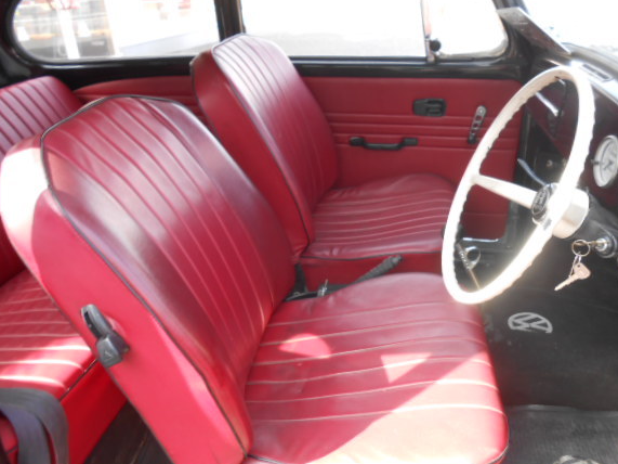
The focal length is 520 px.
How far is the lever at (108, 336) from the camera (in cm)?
68.2
